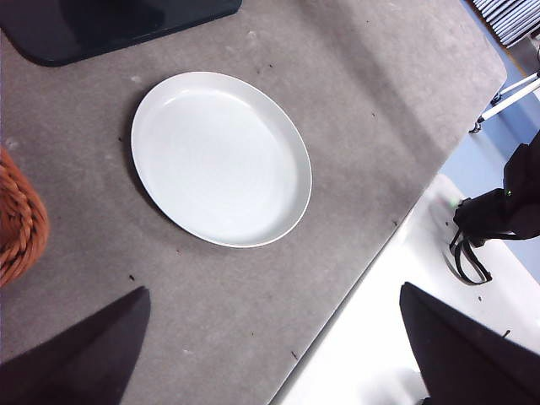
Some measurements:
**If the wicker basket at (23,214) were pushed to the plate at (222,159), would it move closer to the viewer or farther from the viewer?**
farther

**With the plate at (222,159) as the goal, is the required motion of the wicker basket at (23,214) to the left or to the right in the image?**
right

